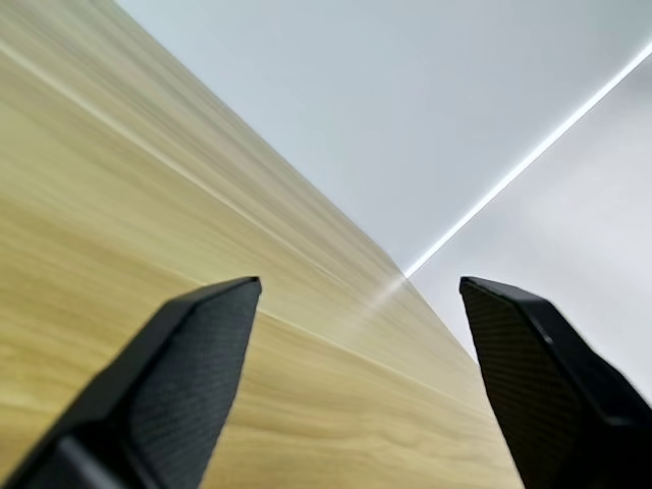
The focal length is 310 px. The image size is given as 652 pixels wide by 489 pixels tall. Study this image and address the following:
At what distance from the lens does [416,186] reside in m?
0.790

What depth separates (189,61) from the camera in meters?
0.464

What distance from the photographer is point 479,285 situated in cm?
8.4

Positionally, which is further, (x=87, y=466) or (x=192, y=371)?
(x=192, y=371)

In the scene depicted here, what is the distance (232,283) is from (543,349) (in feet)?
0.241

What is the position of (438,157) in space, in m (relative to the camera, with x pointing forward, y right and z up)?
(0.753, 0.265, 0.253)

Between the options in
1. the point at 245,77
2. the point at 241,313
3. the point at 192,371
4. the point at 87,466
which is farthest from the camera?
the point at 245,77

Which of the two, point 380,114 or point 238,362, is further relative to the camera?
point 380,114

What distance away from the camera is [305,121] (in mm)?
582

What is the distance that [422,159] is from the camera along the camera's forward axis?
736 millimetres

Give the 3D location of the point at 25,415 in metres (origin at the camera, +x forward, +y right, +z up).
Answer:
(0.102, -0.102, -0.052)

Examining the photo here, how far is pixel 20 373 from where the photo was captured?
0.354 feet

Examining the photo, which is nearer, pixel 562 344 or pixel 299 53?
pixel 562 344

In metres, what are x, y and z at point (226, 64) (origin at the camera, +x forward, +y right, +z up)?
(0.480, -0.159, 0.305)

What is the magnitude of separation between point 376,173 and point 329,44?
282mm

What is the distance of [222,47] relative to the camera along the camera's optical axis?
0.462m

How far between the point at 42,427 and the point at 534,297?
0.154m

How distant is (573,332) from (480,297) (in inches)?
0.95

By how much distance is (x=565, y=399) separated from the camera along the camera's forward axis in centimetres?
5.5

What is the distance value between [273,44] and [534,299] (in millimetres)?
551

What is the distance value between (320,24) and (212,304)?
55.9 centimetres

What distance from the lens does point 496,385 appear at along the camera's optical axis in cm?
7.7

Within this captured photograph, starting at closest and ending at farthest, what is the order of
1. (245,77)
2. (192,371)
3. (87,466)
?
1. (87,466)
2. (192,371)
3. (245,77)
